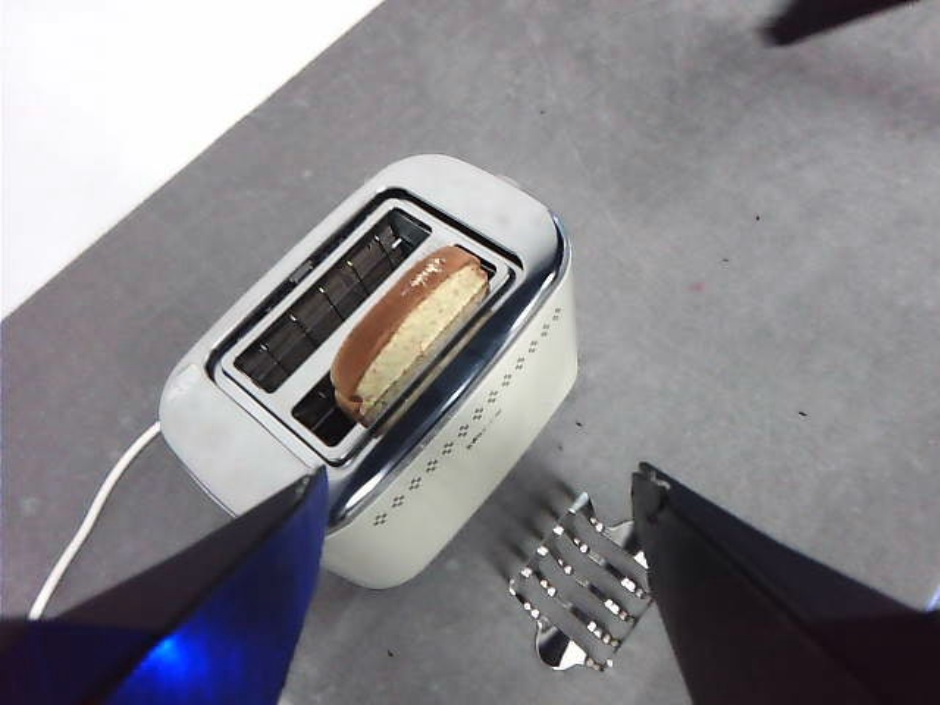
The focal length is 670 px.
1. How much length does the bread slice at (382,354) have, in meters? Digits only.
0.102
